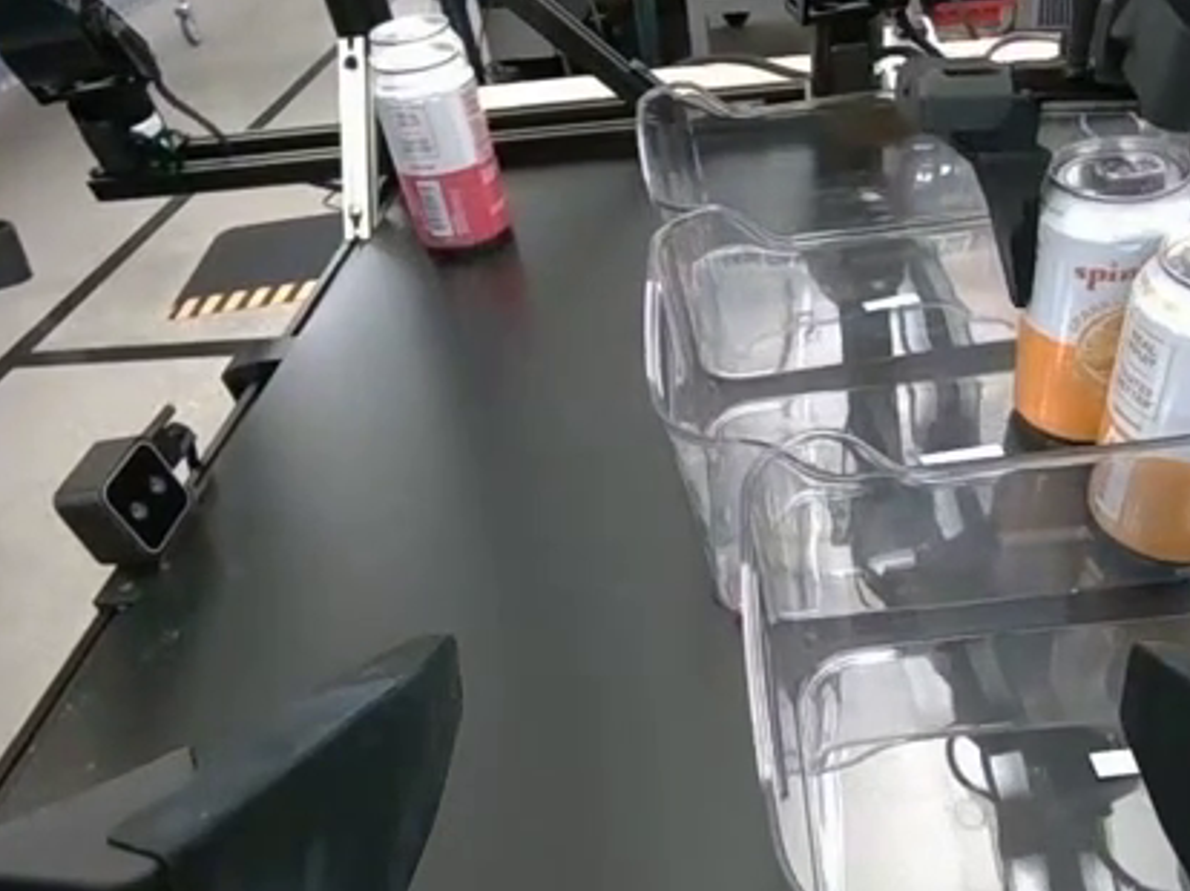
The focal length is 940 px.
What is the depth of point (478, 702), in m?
0.369
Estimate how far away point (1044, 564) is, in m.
0.382
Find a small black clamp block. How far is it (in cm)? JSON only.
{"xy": [125, 498], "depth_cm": 43.0}
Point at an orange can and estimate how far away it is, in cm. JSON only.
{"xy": [1122, 196], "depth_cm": 35.4}
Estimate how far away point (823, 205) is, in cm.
63.7
